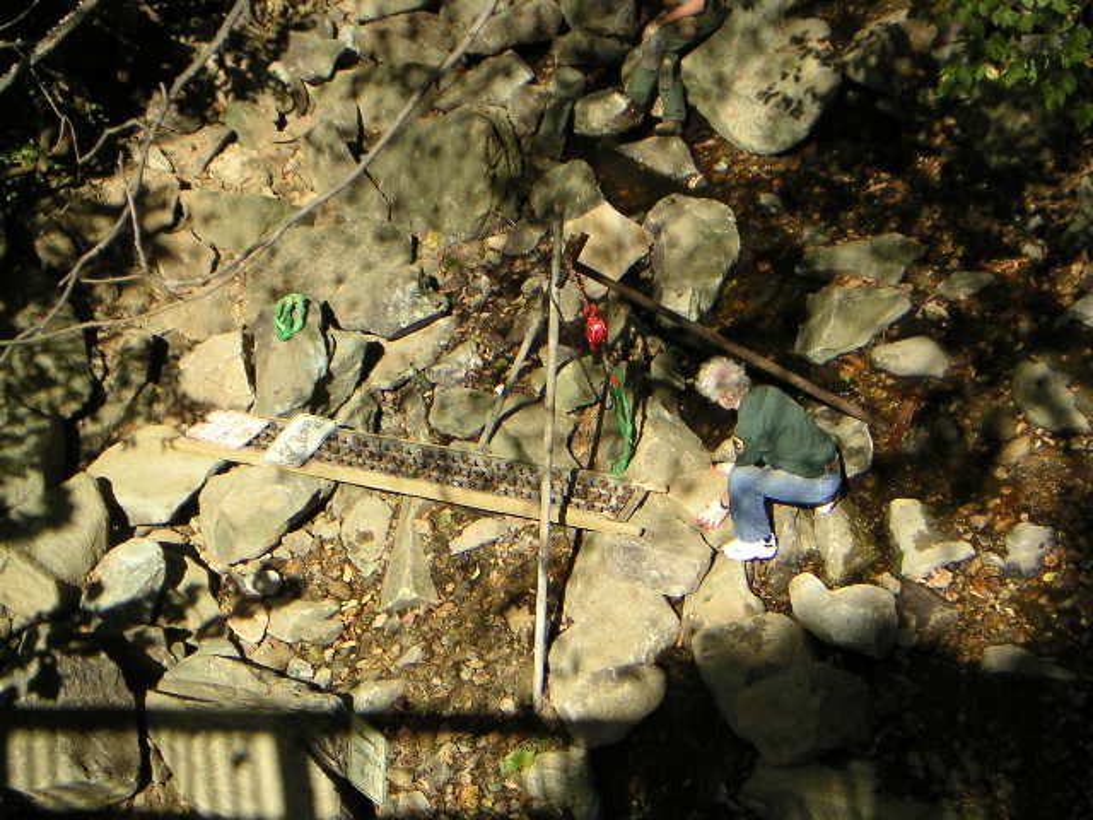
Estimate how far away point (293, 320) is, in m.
11.430
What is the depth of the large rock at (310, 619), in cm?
1083.2
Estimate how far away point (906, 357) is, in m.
11.430
